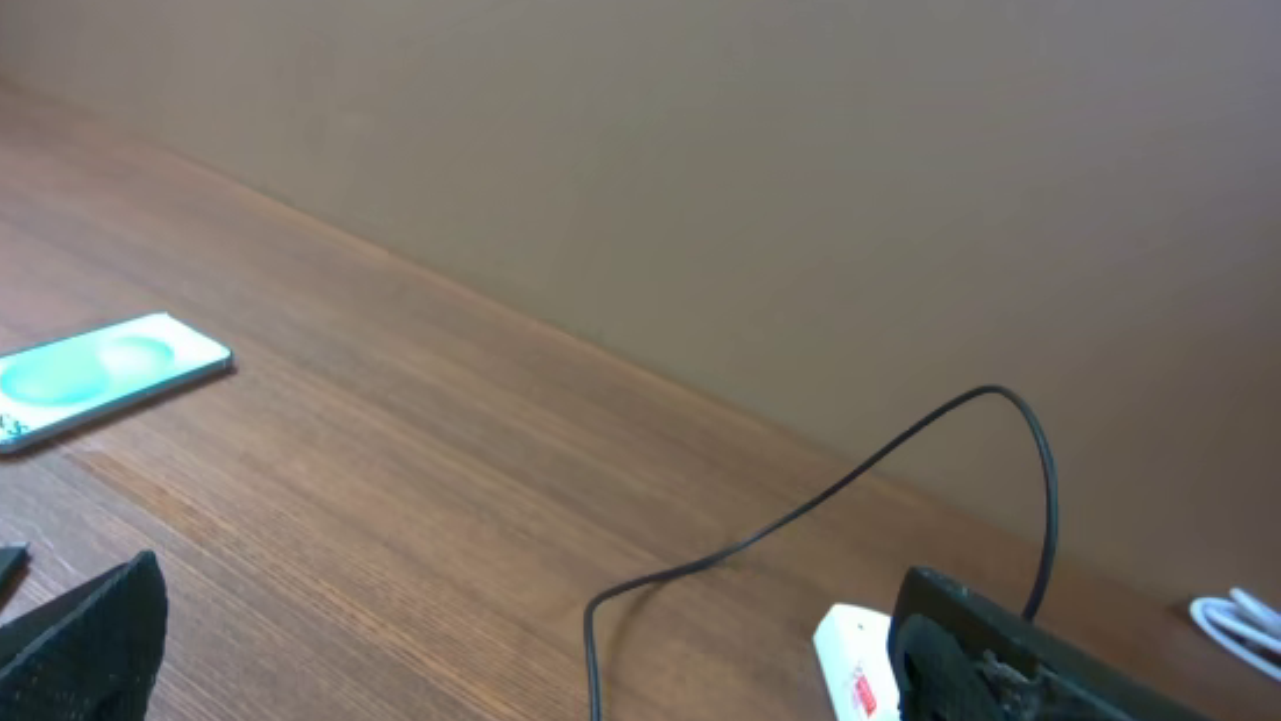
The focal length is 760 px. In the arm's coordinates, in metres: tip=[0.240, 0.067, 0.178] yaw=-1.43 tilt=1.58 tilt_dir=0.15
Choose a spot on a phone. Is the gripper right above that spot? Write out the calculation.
Phone: pixel (22, 396)
Going straight down, the gripper lands: below the image
Offset right in the image ≈ -0.210 m
Offset up in the image ≈ 0.252 m
Image right, in the arm's axes = (cos(yaw), sin(yaw)) = (cos(-1.43), sin(-1.43)) = (0.140, -0.990)
Image up, in the arm's axes = (-sin(yaw), cos(yaw)) = (0.990, 0.140)
Move = offset right × image right + offset up × image up = -0.210 × (0.140, -0.990) + 0.252 × (0.990, 0.140) = (0.220, 0.243) m
Target = tip + move = (0.240, 0.067) + (0.220, 0.243) = (0.460, 0.310) m
Distance to move = √(0.220² + 0.243²) = 0.328 m
Lined up (within 0.02 m)? 0.328 ≥ 0.02, so no
